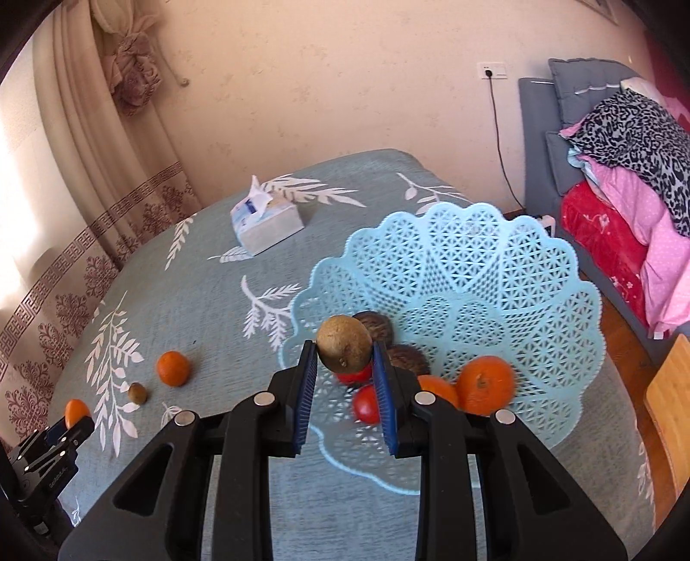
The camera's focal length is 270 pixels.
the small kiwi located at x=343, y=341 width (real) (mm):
26
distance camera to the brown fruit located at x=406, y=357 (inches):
7
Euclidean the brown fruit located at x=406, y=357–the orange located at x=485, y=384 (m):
0.06
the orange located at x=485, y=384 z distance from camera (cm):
13
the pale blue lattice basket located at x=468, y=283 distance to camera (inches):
8
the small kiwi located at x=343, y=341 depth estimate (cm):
12
